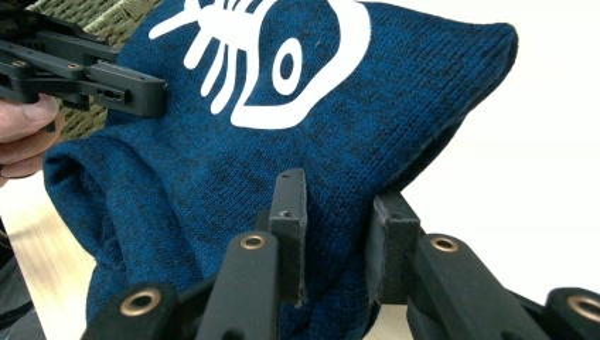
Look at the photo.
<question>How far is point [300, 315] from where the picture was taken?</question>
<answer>It's 9 centimeters away.</answer>
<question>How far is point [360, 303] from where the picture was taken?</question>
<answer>It's 8 centimeters away.</answer>
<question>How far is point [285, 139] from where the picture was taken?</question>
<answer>It's 10 centimeters away.</answer>
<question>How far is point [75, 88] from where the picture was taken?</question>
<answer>It's 17 centimeters away.</answer>
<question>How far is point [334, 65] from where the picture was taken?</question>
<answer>It's 9 centimeters away.</answer>
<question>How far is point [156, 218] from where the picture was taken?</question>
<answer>It's 13 centimeters away.</answer>
